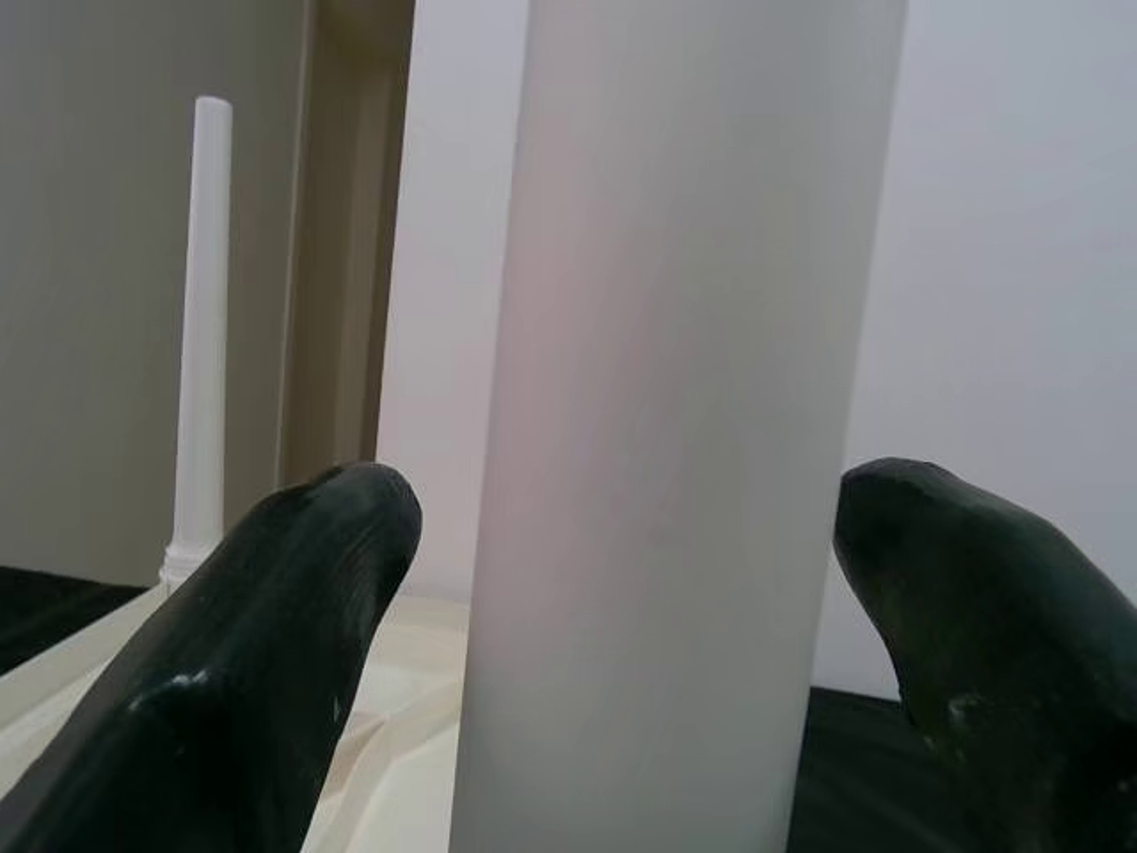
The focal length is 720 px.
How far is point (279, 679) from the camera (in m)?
0.060
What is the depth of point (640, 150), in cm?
6.9
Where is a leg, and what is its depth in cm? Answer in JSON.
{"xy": [674, 429], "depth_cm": 7.1}
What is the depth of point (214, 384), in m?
0.559
